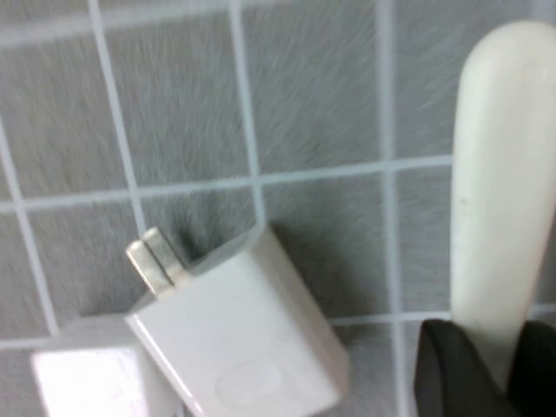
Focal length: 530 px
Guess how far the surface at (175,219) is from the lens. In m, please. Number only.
0.174
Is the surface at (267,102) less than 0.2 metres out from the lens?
Yes
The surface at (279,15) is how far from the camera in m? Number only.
0.149
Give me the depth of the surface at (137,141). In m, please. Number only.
0.168
